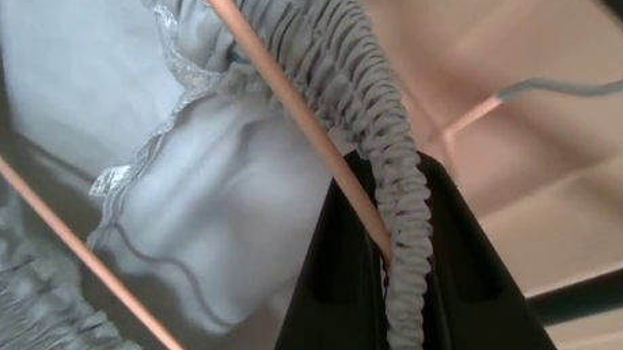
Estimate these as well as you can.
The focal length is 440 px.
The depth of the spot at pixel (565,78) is 13.0 in.
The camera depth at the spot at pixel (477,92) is 14.4 in.
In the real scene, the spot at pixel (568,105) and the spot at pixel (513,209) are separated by 6.2 in, point to point.
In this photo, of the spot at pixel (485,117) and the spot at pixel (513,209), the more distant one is the spot at pixel (513,209).
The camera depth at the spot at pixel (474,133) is 15.9 in.
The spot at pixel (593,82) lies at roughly 12.8 in from the camera.
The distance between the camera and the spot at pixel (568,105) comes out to 13.8 in.
